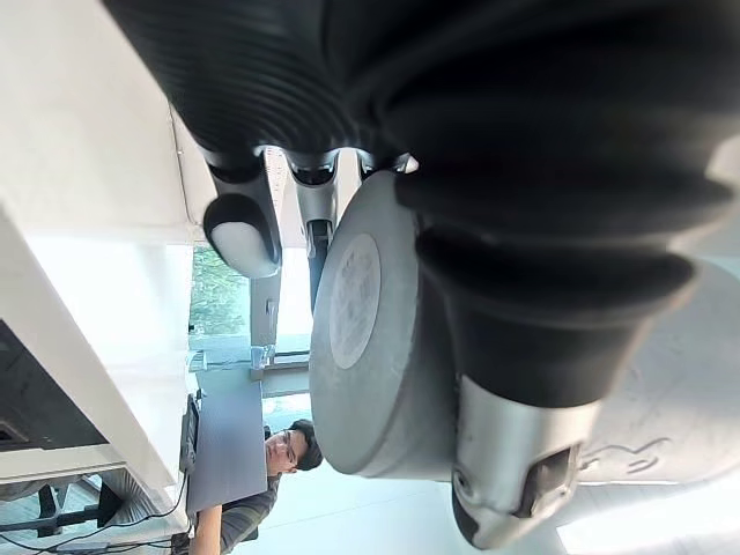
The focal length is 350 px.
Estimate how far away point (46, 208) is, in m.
0.230
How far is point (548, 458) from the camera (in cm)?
7.1
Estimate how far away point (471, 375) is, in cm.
6.8
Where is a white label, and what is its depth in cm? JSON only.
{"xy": [355, 294], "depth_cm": 10.4}
